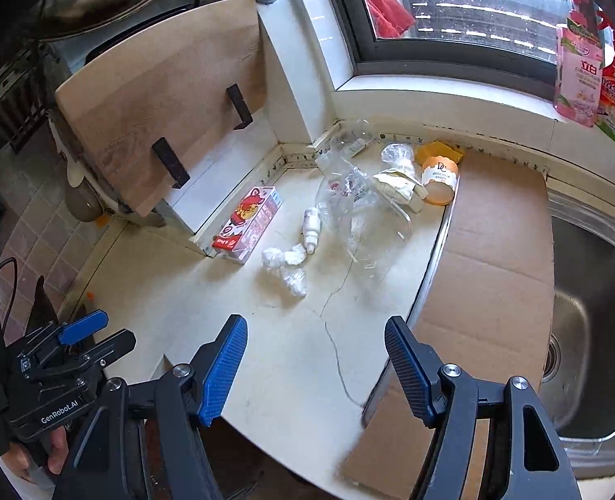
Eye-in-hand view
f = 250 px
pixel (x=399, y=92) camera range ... 38.6 centimetres.
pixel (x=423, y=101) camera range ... 37.2 centimetres.
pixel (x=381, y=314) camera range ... 27.5 centimetres.
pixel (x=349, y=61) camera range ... 46.1 centimetres.
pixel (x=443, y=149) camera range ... 38.0 centimetres.
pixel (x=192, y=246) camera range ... 43.2 centimetres.
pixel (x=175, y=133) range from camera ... 28.9 centimetres.
